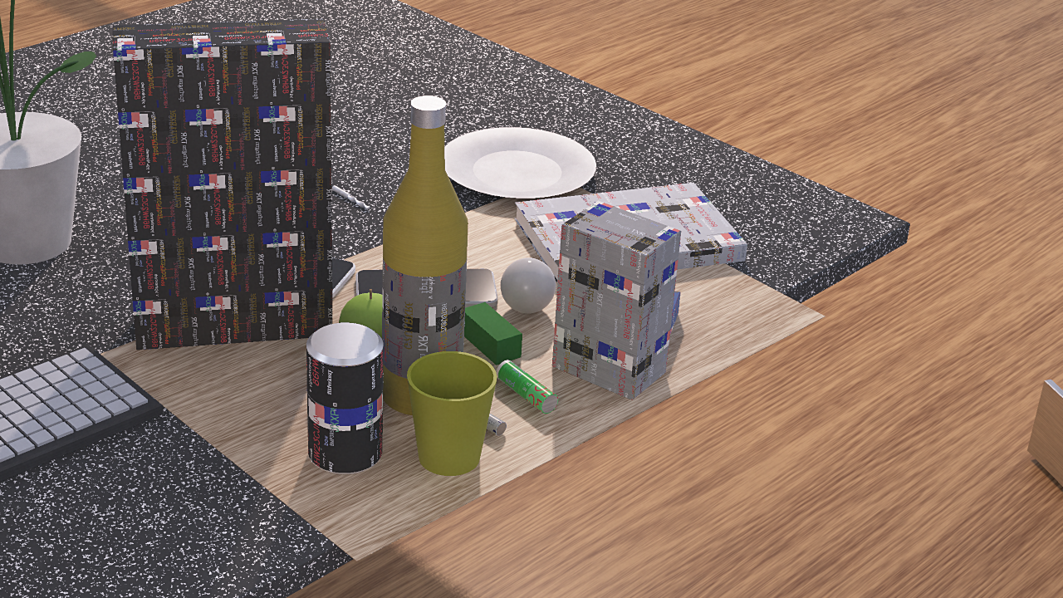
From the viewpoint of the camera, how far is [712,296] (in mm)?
1830

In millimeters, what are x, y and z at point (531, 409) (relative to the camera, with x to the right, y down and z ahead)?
(0, 103, 1634)

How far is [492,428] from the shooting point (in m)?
1.589

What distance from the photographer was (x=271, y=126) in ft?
5.224

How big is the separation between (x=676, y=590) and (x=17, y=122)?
1068mm

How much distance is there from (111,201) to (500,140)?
0.466 meters

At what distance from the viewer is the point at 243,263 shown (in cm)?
166.0

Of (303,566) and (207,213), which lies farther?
(207,213)

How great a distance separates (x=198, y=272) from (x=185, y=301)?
0.035 metres

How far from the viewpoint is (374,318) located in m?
1.667

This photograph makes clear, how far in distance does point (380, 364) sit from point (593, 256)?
23.9 centimetres

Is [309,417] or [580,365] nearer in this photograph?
[309,417]

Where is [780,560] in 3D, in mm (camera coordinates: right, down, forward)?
(345, 362, 2407)

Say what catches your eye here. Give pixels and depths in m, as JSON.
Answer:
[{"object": "bottle", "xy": [422, 258], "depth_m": 1.528}, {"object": "can", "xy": [345, 398], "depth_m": 1.485}]

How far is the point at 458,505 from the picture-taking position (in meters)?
1.504

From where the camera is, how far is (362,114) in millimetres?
2168

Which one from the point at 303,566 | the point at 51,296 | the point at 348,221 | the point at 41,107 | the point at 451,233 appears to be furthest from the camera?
the point at 41,107

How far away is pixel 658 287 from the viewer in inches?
63.65
